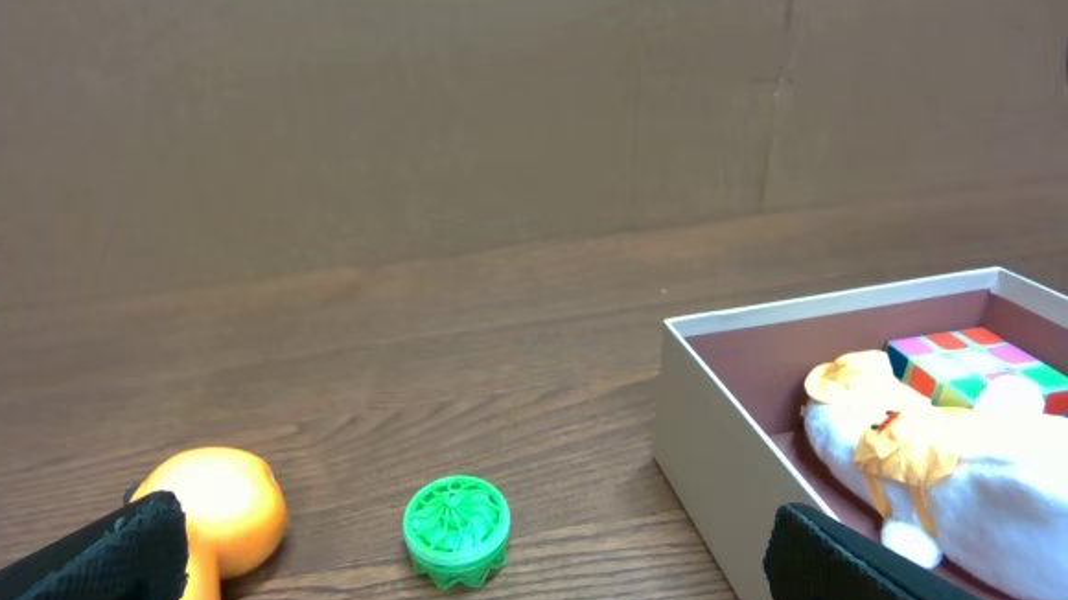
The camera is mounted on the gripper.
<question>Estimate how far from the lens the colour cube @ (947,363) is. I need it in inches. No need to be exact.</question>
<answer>12 inches</answer>
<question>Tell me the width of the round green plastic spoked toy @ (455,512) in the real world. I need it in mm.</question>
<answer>49 millimetres</answer>
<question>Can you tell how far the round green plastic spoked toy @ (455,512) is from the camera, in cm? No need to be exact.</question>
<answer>29 centimetres</answer>
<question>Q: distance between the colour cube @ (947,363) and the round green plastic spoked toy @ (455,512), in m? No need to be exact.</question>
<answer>0.26 metres</answer>
